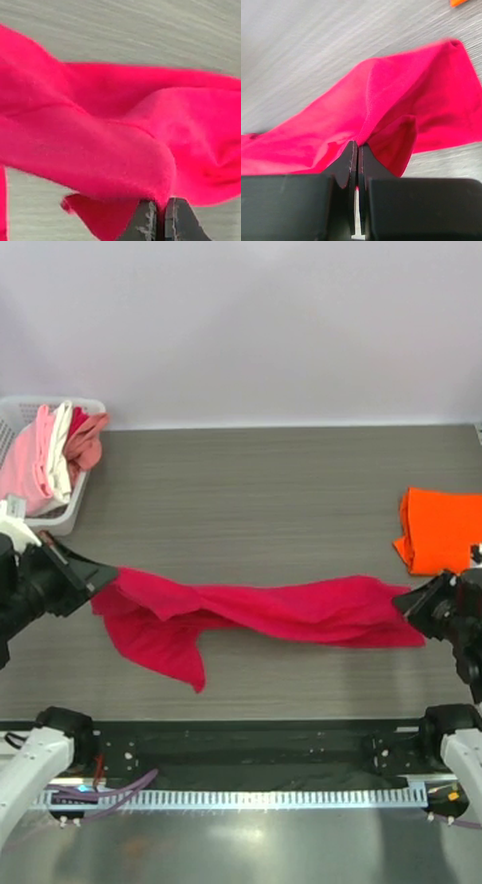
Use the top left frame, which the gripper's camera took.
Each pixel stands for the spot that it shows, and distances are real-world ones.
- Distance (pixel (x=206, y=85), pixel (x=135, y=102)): 115 millimeters
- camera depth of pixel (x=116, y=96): 506 millimeters
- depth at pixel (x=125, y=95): 511 millimeters
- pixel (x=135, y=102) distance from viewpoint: 508 millimeters
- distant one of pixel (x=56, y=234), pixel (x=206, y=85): pixel (x=206, y=85)
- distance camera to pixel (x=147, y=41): 566 millimeters
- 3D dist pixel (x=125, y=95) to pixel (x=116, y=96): 10 millimeters
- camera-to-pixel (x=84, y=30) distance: 512 millimeters
